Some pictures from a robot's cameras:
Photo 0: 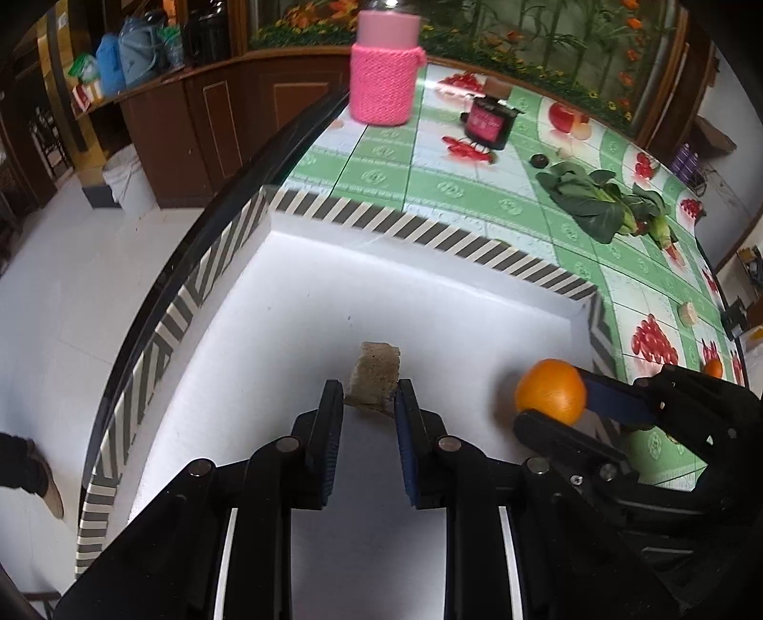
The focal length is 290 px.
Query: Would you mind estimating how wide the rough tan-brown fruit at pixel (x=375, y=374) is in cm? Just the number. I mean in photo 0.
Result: 1.8
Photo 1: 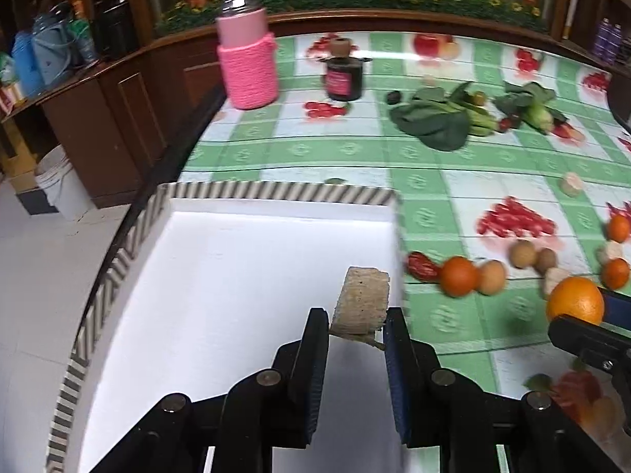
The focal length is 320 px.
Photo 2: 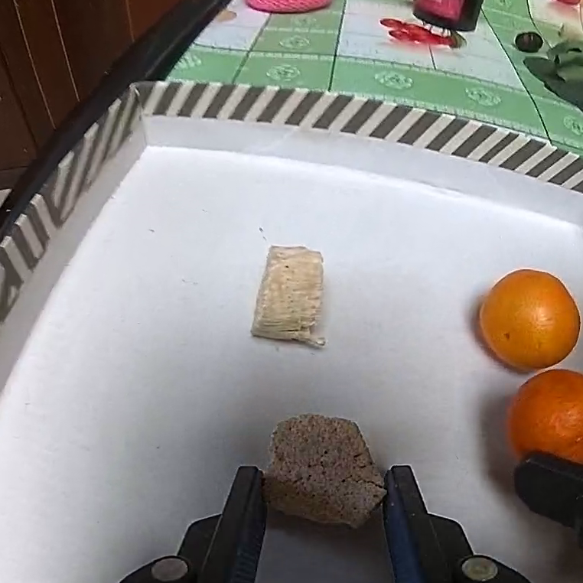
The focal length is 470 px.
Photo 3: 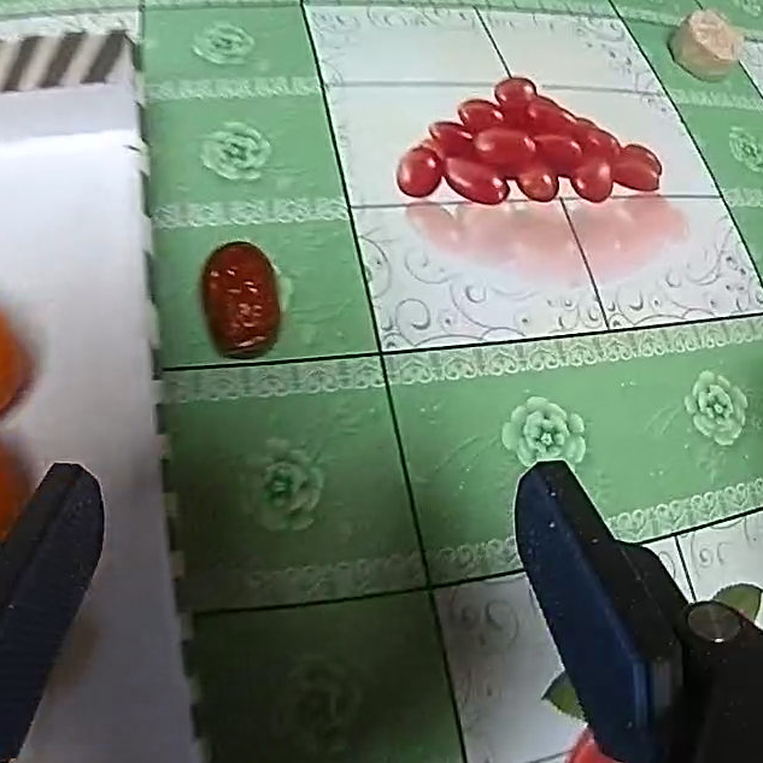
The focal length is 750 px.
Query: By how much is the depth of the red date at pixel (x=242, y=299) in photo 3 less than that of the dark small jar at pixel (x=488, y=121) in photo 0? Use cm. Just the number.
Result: 9.4
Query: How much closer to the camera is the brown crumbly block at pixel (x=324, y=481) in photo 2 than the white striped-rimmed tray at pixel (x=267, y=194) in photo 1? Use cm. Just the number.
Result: 15.6
